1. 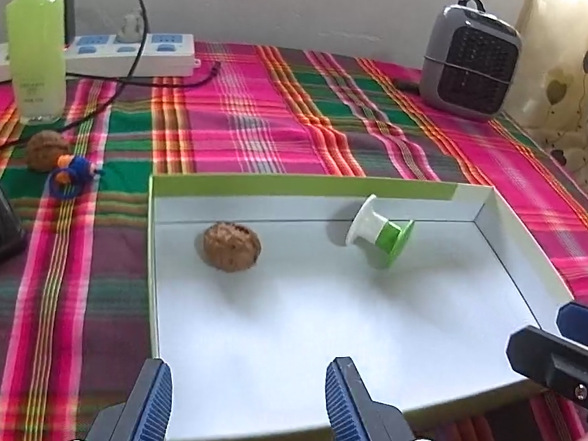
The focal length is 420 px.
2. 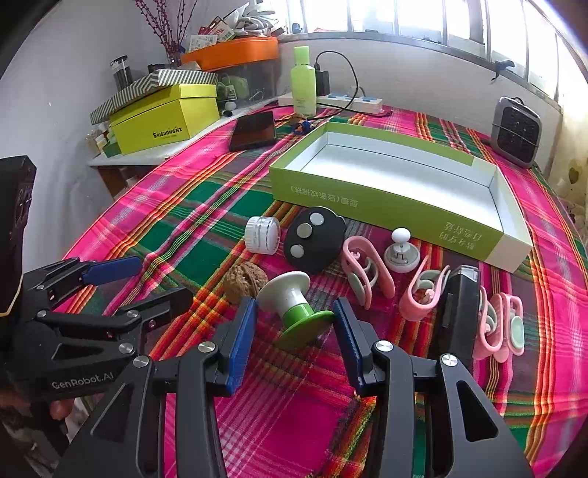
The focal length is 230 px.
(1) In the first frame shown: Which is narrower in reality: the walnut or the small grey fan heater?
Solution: walnut
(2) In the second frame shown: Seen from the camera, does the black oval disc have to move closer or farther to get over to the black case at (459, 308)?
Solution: closer
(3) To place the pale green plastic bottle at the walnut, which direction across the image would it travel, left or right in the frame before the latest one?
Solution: right
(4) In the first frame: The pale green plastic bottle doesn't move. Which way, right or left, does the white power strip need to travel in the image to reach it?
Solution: left
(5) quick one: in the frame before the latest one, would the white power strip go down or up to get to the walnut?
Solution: down
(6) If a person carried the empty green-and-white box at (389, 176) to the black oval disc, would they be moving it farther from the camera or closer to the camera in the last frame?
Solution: closer
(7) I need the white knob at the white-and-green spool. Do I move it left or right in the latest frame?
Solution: left
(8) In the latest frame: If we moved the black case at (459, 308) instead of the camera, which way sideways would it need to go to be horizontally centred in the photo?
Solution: left
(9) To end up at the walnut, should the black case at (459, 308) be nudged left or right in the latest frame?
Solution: left
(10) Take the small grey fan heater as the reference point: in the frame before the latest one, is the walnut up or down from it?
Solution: down
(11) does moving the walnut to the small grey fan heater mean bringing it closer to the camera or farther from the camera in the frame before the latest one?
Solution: farther
